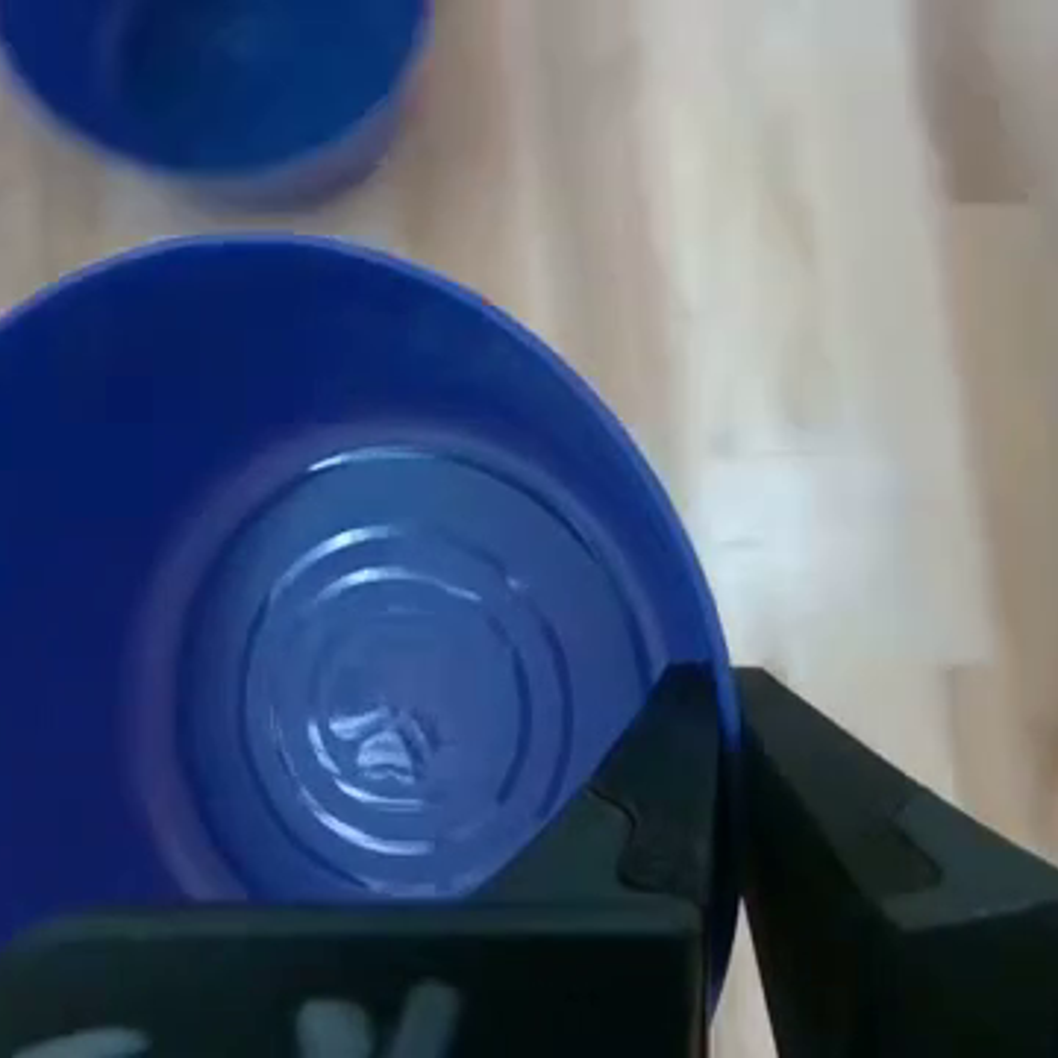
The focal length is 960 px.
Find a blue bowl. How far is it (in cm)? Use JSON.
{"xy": [242, 92], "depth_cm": 29.6}
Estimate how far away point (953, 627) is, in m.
0.295
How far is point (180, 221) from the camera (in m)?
0.289
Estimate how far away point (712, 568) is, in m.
0.291
